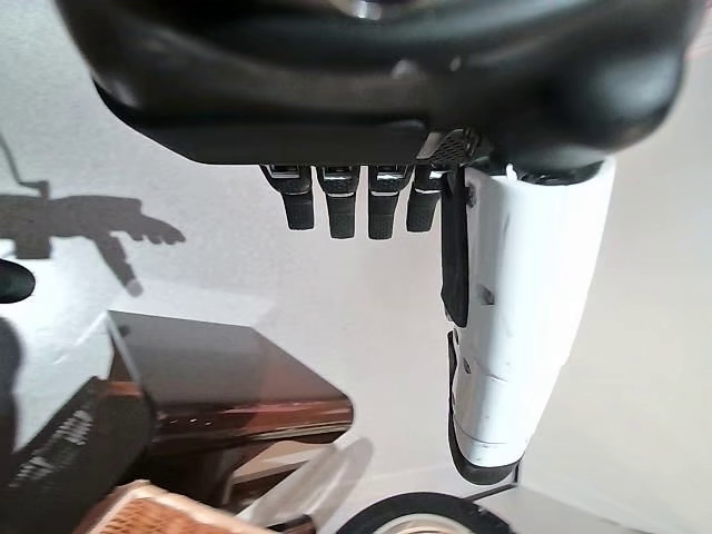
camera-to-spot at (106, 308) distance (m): 0.61
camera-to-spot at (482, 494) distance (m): 1.44
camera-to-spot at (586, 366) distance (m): 1.41
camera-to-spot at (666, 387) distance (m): 1.21
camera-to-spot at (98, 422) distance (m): 0.60
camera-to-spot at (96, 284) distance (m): 0.60
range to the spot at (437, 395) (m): 1.26
